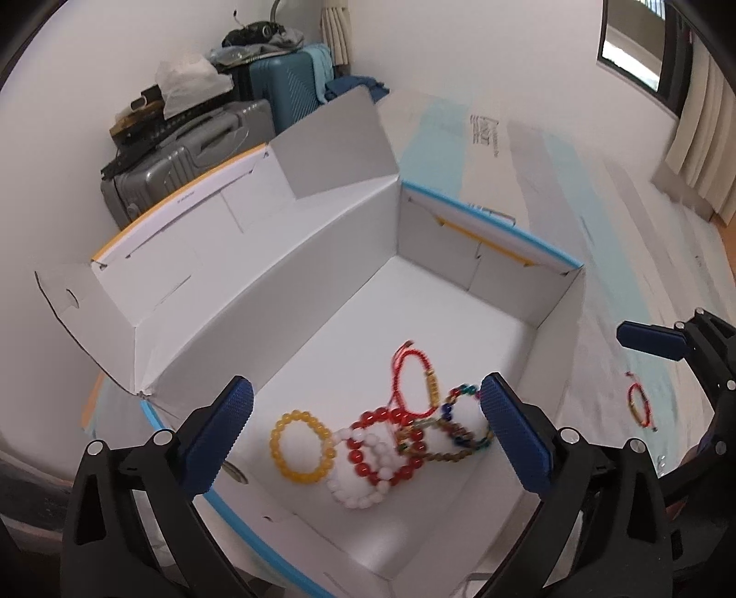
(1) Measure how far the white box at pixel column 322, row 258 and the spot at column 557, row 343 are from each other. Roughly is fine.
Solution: 24 centimeters
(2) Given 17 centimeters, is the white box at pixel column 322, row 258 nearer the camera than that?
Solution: No
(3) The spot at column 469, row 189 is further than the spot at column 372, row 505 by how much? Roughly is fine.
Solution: 33 centimeters
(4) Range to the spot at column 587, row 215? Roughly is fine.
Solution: 52 centimeters
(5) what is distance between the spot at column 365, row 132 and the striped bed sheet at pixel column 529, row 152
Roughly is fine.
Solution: 70 centimeters
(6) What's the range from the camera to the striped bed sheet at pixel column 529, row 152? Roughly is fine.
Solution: 69 centimeters
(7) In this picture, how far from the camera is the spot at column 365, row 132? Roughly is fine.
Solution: 29 centimeters
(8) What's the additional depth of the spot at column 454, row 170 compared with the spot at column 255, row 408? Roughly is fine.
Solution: 33 centimeters
